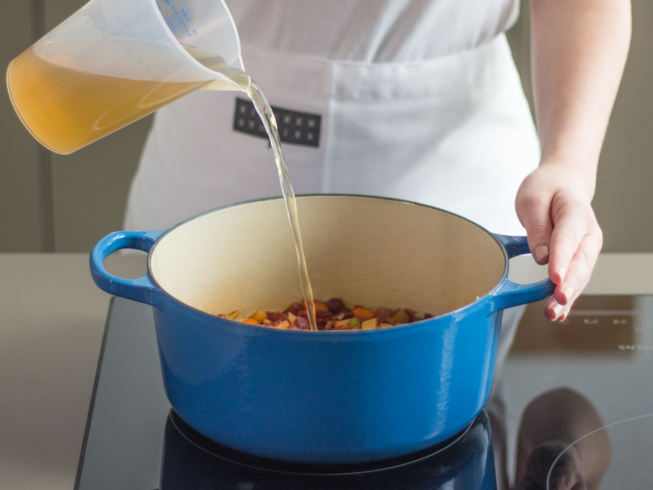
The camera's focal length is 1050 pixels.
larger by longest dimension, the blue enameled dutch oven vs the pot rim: The blue enameled dutch oven.
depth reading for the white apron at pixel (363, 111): 1128 mm.
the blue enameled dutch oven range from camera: 663 mm.
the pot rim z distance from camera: 654 mm.
